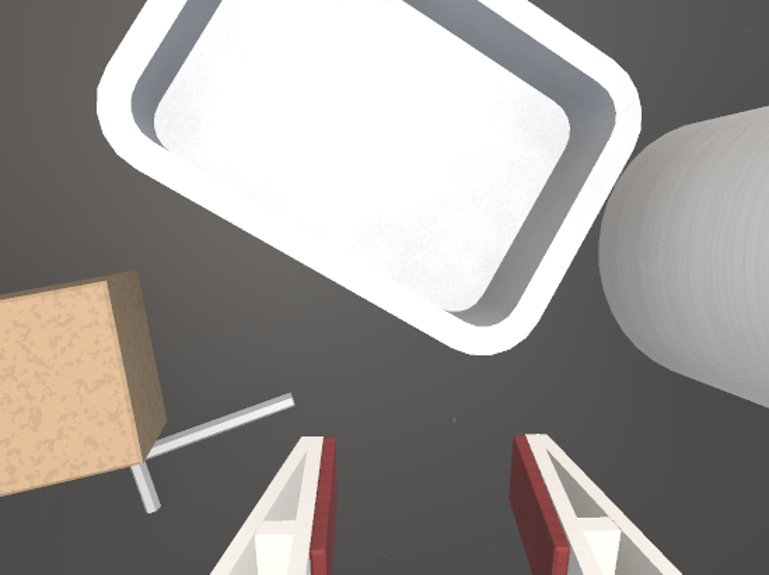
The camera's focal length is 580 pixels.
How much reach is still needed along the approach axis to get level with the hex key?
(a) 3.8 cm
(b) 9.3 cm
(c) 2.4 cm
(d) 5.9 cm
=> (a) 3.8 cm
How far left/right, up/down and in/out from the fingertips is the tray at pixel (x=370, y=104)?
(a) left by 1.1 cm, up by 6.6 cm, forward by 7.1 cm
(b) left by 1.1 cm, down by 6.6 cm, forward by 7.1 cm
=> (a) left by 1.1 cm, up by 6.6 cm, forward by 7.1 cm
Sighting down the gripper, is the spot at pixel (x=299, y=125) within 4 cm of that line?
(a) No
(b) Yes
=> (a) No
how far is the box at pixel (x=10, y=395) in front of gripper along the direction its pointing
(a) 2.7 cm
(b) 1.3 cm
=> (b) 1.3 cm
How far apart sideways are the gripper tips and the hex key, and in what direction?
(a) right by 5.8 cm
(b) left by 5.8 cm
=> (b) left by 5.8 cm
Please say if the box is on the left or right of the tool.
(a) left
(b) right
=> (a) left
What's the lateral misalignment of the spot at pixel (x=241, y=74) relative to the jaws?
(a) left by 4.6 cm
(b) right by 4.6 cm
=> (a) left by 4.6 cm
